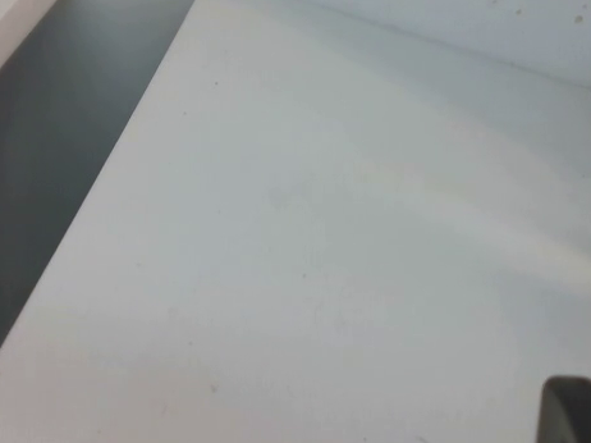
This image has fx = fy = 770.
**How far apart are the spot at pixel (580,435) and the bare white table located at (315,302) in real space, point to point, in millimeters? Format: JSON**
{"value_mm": 253}

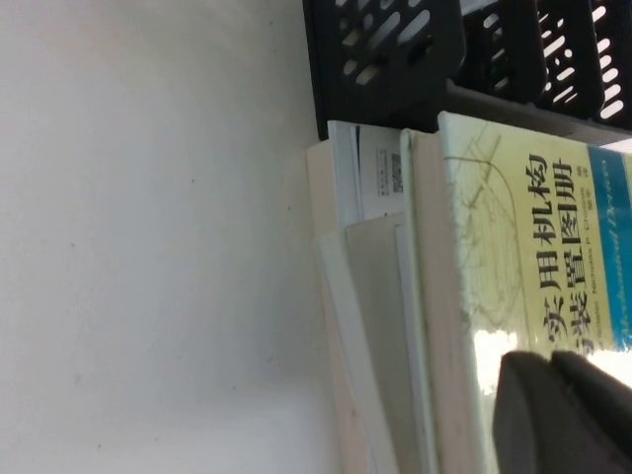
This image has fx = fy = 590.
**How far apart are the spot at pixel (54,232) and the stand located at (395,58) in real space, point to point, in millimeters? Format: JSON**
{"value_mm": 192}

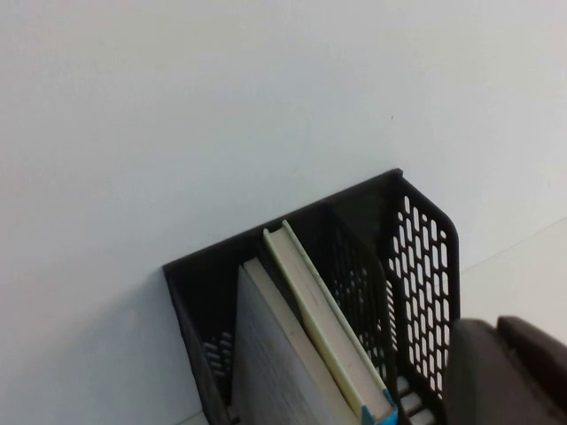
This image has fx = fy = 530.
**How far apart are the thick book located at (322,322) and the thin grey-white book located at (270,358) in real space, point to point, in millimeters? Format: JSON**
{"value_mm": 83}

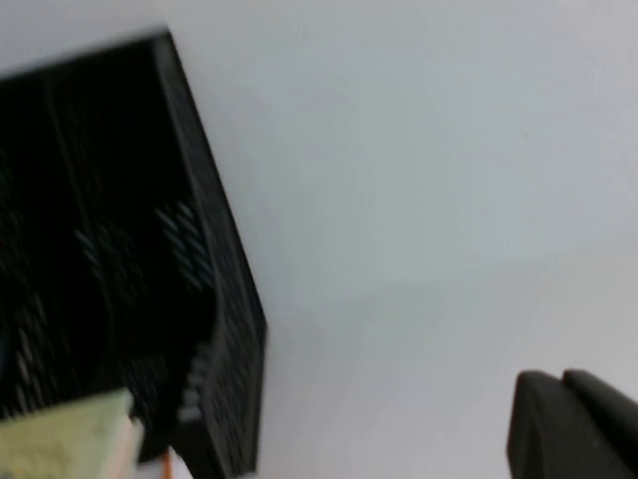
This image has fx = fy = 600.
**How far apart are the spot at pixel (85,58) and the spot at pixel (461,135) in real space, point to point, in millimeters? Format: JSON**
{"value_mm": 335}

